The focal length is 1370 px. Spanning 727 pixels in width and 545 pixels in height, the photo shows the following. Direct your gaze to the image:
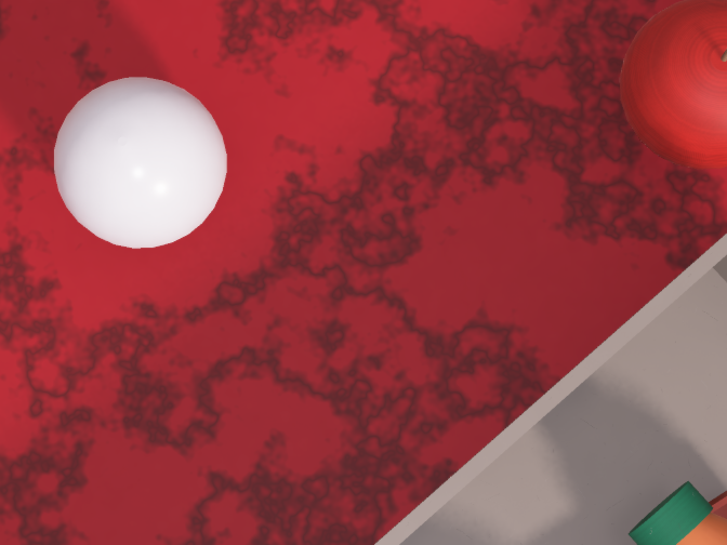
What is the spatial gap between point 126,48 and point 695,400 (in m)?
0.277

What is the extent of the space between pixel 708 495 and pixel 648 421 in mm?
37

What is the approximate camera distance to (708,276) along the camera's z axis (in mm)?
553

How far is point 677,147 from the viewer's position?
0.523m

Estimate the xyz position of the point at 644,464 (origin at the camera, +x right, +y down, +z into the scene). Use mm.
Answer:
(111, 76, 542)

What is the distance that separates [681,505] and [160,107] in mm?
240

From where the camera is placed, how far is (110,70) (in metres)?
0.581

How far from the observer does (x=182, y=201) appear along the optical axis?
0.517 m

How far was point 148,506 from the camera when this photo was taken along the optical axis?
0.551 metres

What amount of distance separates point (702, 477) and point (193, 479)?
202mm

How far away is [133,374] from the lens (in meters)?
0.560

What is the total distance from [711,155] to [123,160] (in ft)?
0.724

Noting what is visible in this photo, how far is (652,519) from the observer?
0.495 metres

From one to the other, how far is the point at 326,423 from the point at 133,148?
13.5cm

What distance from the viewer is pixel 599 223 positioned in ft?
1.842

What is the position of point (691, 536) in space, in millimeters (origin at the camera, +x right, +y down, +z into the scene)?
(118, 95, 493)

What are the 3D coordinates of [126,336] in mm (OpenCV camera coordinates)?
(-97, 26, 562)

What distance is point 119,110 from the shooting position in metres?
0.511
